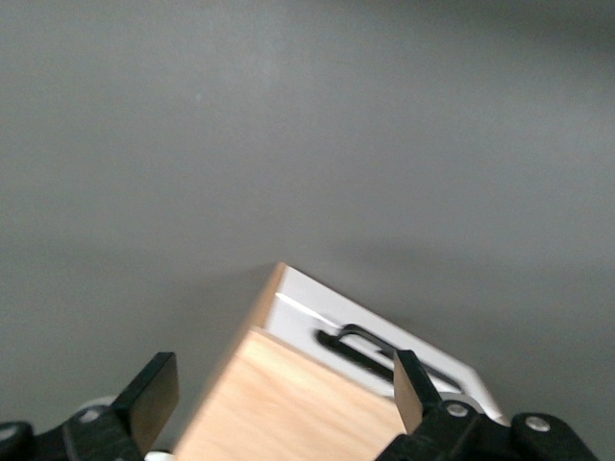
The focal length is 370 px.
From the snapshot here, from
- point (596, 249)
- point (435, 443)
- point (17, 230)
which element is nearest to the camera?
point (435, 443)

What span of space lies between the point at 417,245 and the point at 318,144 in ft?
0.66

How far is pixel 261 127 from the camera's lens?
0.51 meters

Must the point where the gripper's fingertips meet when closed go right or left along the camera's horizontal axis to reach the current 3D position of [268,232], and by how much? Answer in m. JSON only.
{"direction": "left", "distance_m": 0.051}

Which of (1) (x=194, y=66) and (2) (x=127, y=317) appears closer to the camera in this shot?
(1) (x=194, y=66)

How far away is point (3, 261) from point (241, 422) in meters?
0.48

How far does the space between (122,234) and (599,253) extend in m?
0.69

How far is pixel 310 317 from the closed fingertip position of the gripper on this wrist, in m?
0.27

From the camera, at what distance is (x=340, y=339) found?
39.8 centimetres

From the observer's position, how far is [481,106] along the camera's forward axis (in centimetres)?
48.8

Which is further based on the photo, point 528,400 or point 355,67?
point 528,400

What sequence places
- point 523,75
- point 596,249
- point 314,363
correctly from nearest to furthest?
point 314,363
point 523,75
point 596,249

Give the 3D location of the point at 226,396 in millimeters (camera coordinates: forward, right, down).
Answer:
(368, -83, 160)

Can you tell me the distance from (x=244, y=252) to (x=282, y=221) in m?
0.07

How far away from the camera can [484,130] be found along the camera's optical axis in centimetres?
49.5

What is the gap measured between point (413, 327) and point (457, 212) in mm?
186

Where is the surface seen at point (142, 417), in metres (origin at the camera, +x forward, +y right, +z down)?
(0.121, -0.055, 0.060)

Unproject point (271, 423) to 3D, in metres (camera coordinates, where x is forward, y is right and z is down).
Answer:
(0.373, -0.039, 0.190)

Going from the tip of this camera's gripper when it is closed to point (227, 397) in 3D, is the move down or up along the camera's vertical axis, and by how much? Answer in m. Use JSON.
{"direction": "down", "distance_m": 0.099}

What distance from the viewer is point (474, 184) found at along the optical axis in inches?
20.20

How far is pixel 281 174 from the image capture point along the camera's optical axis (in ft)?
1.72

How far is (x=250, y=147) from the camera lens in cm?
51.7

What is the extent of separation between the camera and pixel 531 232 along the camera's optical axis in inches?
20.61

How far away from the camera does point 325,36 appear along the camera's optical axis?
1.568 feet

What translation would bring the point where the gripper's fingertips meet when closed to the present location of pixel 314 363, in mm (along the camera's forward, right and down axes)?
(190, 14, 61)

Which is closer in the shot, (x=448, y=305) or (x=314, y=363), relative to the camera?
(x=314, y=363)

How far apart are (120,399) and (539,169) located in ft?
1.82
